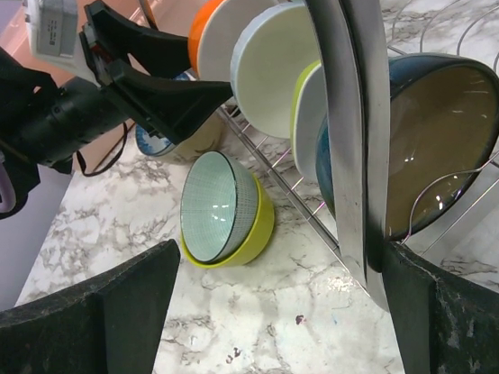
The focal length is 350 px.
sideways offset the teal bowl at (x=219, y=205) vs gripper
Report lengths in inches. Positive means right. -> -2.9
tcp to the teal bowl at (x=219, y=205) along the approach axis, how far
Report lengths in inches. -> 6.7
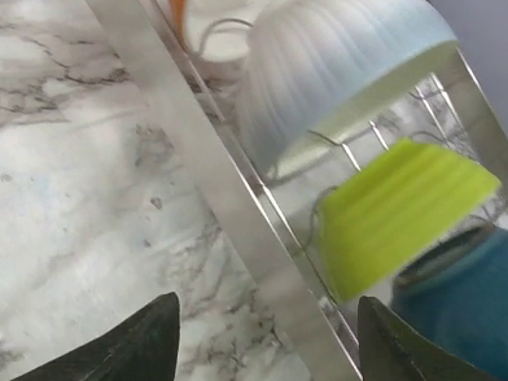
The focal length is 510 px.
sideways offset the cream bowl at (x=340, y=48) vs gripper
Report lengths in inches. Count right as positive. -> +1.1
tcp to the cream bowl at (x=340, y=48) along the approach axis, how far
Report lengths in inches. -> 4.4
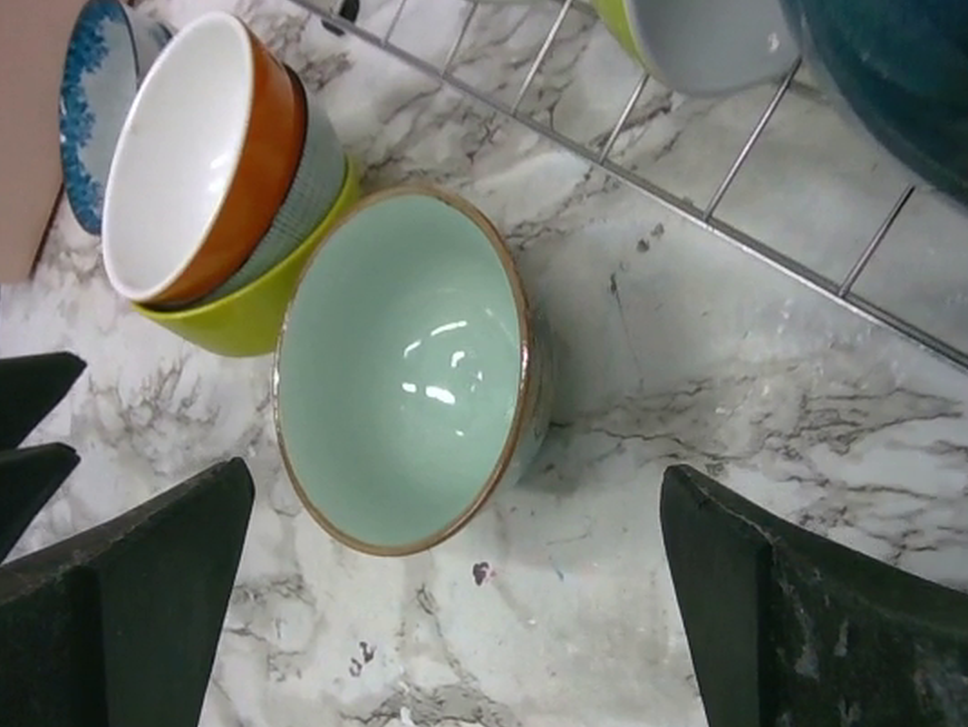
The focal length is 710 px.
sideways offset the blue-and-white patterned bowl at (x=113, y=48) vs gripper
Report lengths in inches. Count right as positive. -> -7.5
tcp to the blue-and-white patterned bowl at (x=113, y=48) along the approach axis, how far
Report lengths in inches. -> 12.2
